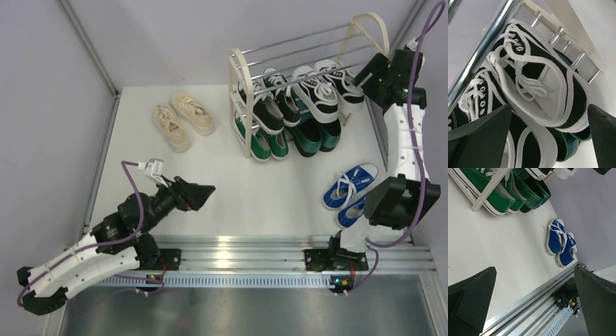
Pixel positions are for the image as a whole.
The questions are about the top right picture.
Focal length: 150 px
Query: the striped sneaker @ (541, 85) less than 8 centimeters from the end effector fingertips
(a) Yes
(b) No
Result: a
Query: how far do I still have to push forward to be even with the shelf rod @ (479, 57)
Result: 0.6 centimeters
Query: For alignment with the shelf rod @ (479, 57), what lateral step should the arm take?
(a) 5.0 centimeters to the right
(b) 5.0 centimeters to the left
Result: b
